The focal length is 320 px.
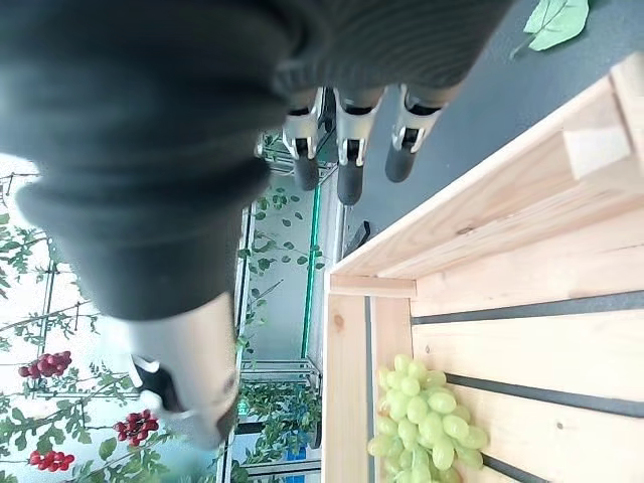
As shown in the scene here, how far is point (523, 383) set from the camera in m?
0.254

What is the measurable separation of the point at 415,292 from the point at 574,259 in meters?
0.197

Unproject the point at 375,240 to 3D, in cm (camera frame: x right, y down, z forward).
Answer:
(5.6, -1.4, 25.8)

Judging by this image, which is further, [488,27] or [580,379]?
[580,379]

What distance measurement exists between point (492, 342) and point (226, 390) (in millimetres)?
285

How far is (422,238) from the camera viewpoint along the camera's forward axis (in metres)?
0.246

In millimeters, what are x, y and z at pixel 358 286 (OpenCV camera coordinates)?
(66, 36, 400)

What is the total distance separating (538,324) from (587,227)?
79 mm

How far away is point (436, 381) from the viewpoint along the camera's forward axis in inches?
12.82

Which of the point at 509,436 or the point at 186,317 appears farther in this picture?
the point at 509,436

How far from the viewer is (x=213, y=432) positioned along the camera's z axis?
81 millimetres

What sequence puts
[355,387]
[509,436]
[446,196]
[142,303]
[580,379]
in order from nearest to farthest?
[142,303]
[446,196]
[580,379]
[509,436]
[355,387]

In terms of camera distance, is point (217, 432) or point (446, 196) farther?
point (446, 196)

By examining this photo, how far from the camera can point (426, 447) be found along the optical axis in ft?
1.016

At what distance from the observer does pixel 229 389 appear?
0.256 feet

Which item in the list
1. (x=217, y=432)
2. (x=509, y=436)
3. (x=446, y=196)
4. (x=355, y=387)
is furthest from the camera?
(x=355, y=387)

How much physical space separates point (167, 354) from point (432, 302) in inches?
14.18

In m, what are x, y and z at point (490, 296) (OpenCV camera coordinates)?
(0.170, 0.035, 0.294)

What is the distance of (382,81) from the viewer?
7.7 cm

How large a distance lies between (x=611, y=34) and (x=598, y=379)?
238 mm

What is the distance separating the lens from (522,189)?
0.538 ft

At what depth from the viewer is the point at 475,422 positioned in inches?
11.60

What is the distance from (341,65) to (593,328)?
0.800ft
